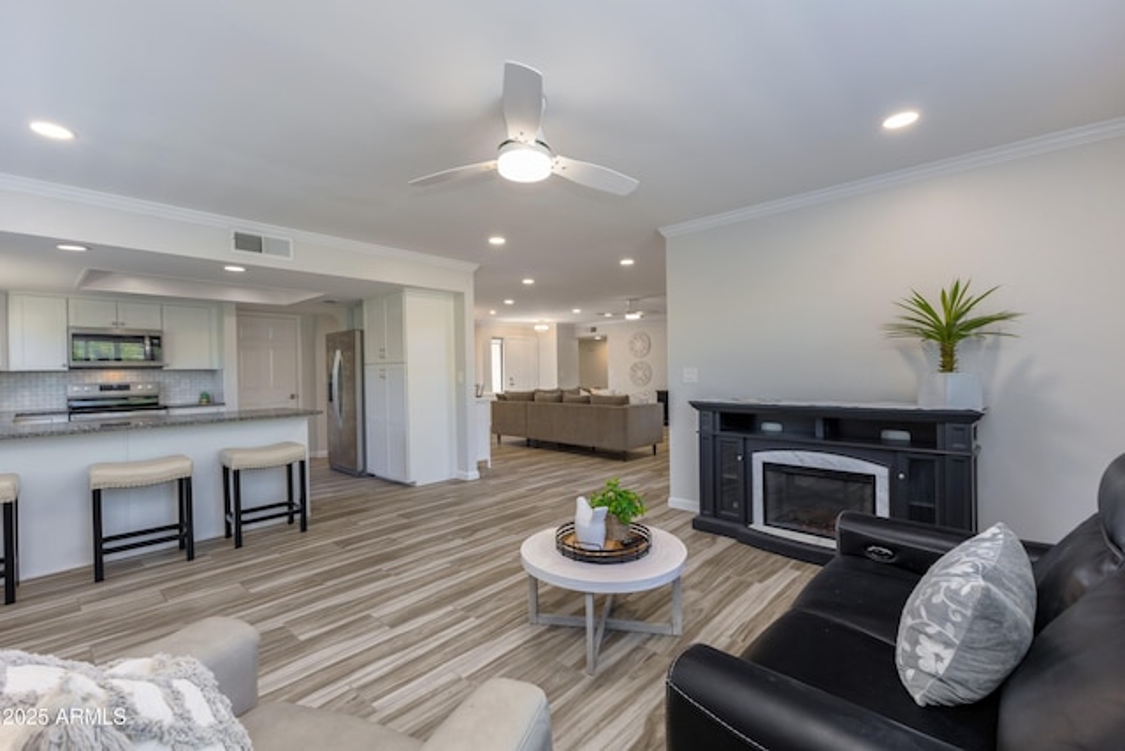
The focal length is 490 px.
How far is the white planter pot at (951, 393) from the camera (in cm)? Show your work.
Edges: (919, 388), (983, 392)
Real size ≈ 37.5 cm
Apparent size = √((983 - 919)² + (392 - 388)²) = 64 px
Distance from the camera = focal length · real size / apparent size = 490 · 37.5 / 64 = 287.1 cm
